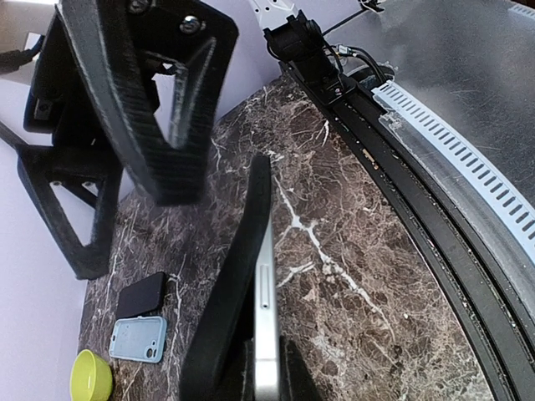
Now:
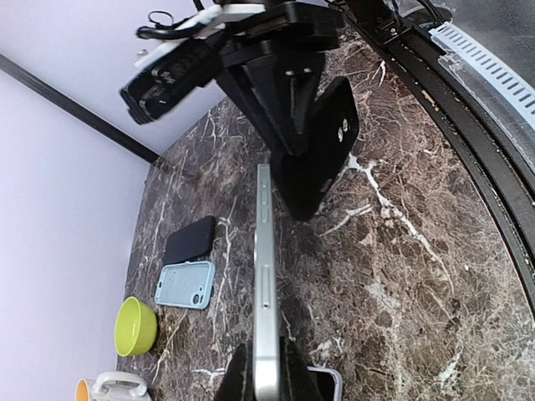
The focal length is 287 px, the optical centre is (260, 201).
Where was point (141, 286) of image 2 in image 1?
[95, 338]
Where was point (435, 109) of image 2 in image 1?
[375, 167]
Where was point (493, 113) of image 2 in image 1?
[429, 168]
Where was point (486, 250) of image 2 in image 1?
[424, 298]
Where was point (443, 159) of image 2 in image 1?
[381, 216]
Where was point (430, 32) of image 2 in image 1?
[372, 91]
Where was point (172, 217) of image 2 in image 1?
[124, 271]
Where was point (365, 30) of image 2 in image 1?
[311, 90]
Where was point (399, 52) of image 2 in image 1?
[343, 111]
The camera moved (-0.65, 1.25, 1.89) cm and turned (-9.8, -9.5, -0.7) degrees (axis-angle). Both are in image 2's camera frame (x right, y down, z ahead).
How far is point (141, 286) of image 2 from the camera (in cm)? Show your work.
In image 1: (95, 338)
Lens distortion: too large to triangulate
Depth ≈ 56.7 cm
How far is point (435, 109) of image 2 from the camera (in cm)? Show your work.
In image 1: (375, 167)
Lens distortion: too large to triangulate
Depth ≈ 28.5 cm
